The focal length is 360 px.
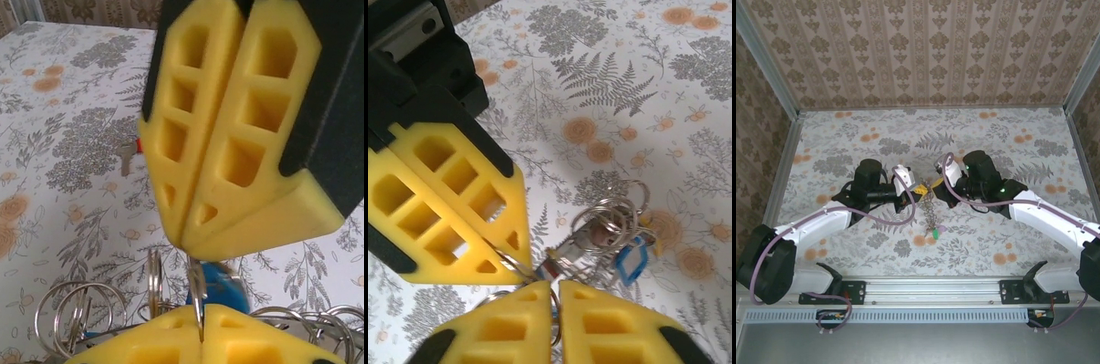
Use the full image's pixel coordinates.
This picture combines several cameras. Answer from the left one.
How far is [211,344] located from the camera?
2.71 inches

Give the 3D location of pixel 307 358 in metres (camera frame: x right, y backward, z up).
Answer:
(0.023, -0.063, -0.032)

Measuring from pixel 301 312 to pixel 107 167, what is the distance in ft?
0.80

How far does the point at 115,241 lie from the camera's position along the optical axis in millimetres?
321

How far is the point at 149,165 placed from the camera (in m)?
0.10

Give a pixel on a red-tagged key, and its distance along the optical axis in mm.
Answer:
[128, 158], 400 mm

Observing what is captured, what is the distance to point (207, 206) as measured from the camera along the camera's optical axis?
0.09 meters

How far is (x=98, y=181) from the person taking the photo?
0.38m

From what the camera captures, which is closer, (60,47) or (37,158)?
(37,158)

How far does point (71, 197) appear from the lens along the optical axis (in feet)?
1.19

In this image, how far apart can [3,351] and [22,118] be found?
30.6 cm

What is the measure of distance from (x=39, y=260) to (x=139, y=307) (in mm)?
102

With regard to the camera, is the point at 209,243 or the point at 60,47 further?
the point at 60,47

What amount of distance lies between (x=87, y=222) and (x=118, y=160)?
0.294 ft

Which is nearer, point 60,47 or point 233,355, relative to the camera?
point 233,355

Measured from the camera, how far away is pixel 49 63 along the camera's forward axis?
577 millimetres

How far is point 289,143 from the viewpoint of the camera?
0.228 feet

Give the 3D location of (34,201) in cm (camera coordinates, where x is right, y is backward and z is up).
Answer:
(-14.9, -36.3, -2.0)
